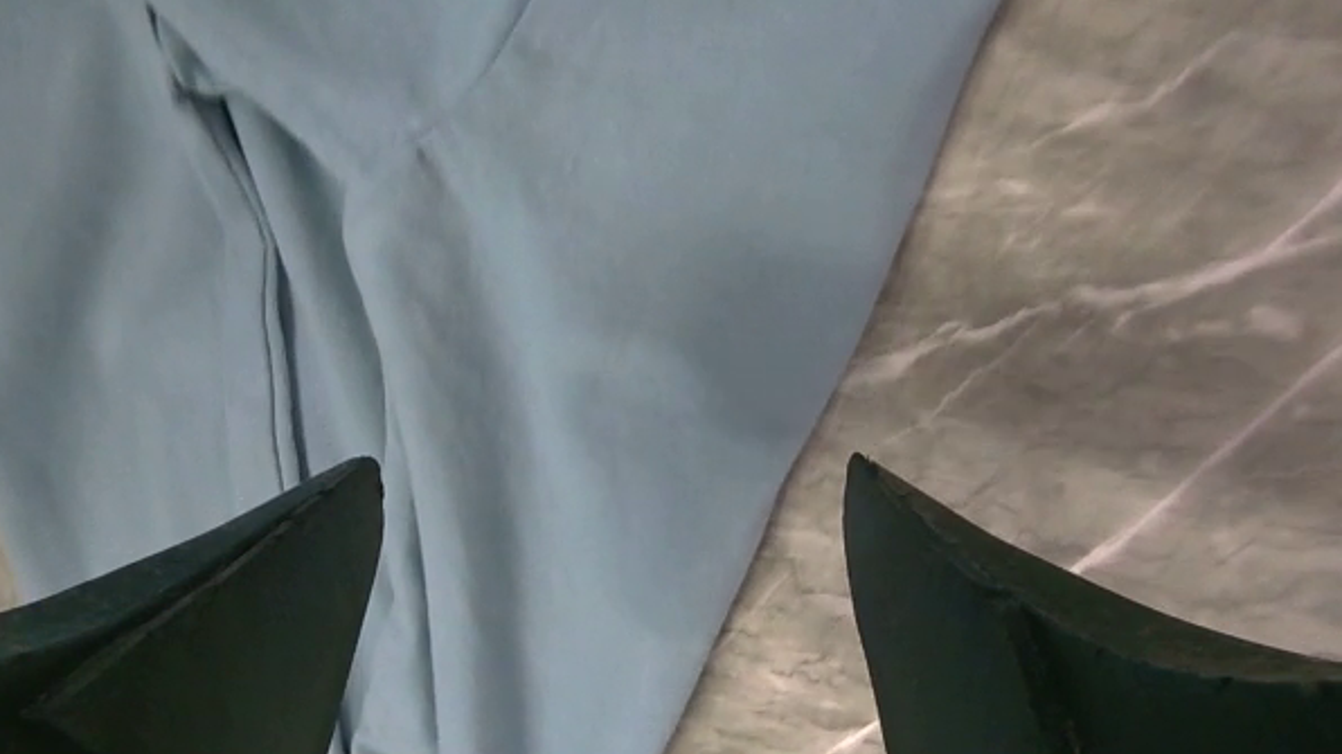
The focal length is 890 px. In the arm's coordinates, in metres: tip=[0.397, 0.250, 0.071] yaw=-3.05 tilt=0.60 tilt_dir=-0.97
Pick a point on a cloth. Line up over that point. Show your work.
Cloth: at (489, 165)
Spot straight below the gripper: (694, 371)
Gap right in the picture ~ -0.046 m
Gap up in the picture ~ 0.044 m
Picture right, in the arm's axes = (cos(yaw), sin(yaw)) = (cos(-3.05), sin(-3.05)) = (-0.996, -0.091)
Picture up, in the arm's axes = (-sin(yaw), cos(yaw)) = (0.091, -0.996)
Move = gap right * picture right + gap up * picture up = -0.046 * (-0.996, -0.091) + 0.044 * (0.091, -0.996) = (0.050, -0.040) m
Goal = tip + move = (0.397, 0.250) + (0.050, -0.040) = (0.447, 0.210) m
Length of the move = sqrt(0.050**2 + (-0.040)**2) = 0.064 m
Lined up before the move (within 0.02 m)? 0.064 >= 0.02, so no
